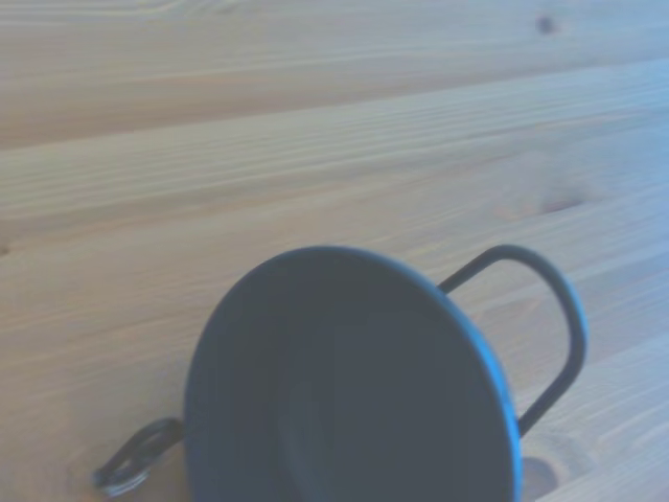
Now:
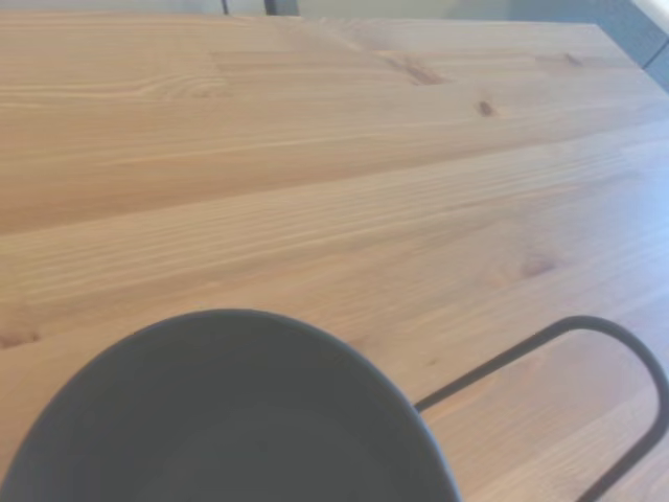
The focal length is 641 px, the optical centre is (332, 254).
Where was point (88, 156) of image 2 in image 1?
[83, 75]
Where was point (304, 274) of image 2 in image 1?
[290, 201]
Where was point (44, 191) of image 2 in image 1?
[35, 110]
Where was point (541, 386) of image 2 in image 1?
[537, 328]
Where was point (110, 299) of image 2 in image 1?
[85, 217]
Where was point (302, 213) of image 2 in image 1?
[299, 138]
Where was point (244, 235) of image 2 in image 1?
[231, 159]
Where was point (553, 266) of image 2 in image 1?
[580, 202]
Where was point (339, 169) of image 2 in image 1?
[347, 93]
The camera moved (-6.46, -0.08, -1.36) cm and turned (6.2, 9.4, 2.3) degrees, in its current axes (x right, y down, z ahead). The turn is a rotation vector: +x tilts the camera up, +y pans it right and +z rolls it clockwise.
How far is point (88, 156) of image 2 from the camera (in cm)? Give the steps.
Same point in image 1: (83, 75)
Lens distortion: small
Corrected for the turn = (83, 75) rotated by (-6.2, -9.4, -2.3) degrees = (-46, 149)
Parallax in x = -46 - 88 = -134 px
Pixels from centre = -46 - 332 = -378 px
Depth = (focal length · move right - pixels from centre · move ahead) / parallax = (641 · (-6.46) - (-378) · (-1.36)) / (-134) = (-4140.86 - 514.08) / (-134) = -4654.94 / (-134) = 34.7 cm
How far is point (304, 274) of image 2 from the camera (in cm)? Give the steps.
Same point in image 1: (290, 201)
Lens distortion: small
Corrected for the turn = (290, 201) rotated by (-6.2, -9.4, -2.3) degrees = (182, 274)
Parallax in x = 182 - 304 = -122 px
Pixels from centre = 182 - 332 = -150 px
Depth = (focal length · move right - pixels from centre · move ahead) / parallax = (641 · (-6.46) - (-150) · (-1.36)) / (-122) = (-4140.86 - 204) / (-122) = -4344.86 / (-122) = 35.6 cm
